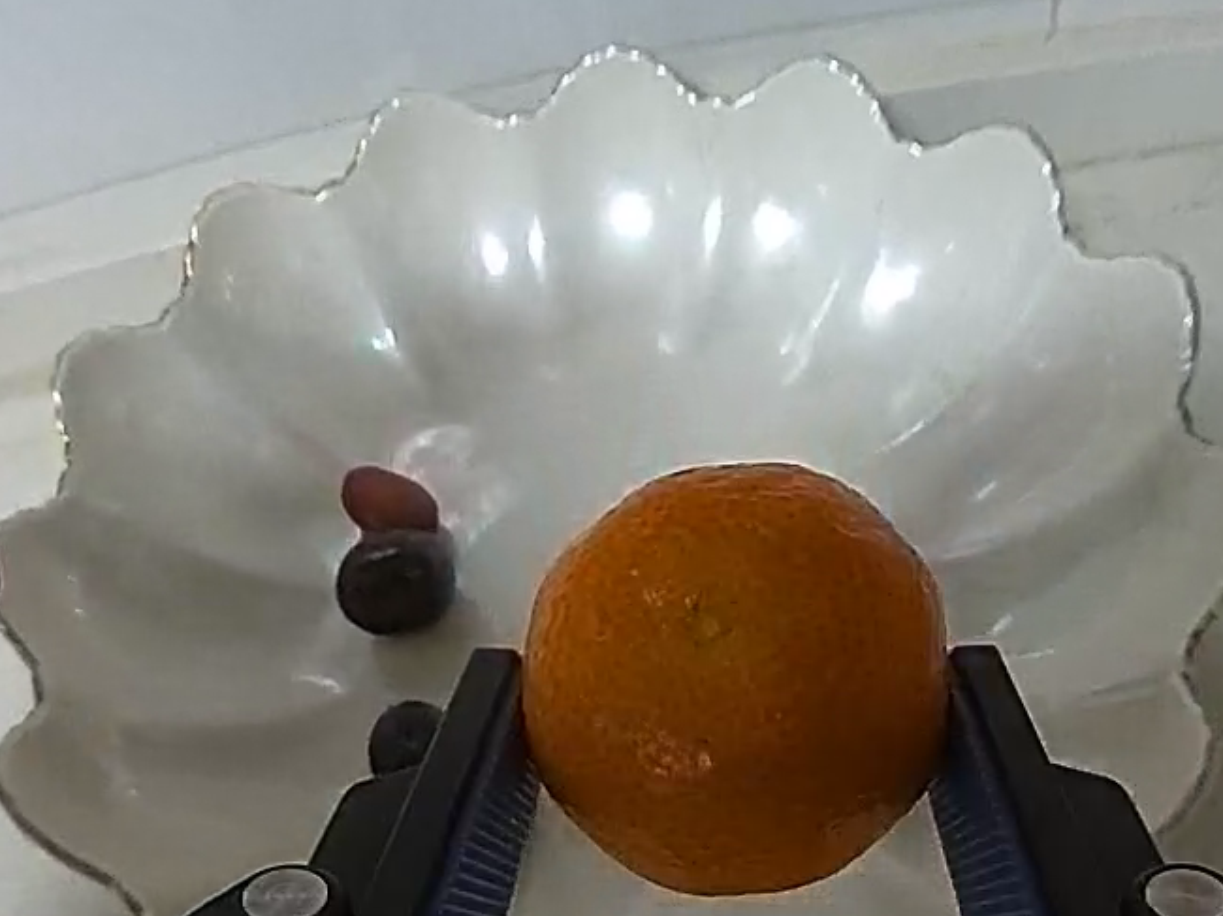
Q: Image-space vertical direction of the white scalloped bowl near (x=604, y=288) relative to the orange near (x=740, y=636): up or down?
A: Up
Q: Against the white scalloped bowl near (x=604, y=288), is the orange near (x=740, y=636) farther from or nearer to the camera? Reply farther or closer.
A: Closer
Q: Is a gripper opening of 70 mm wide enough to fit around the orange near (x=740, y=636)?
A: Yes
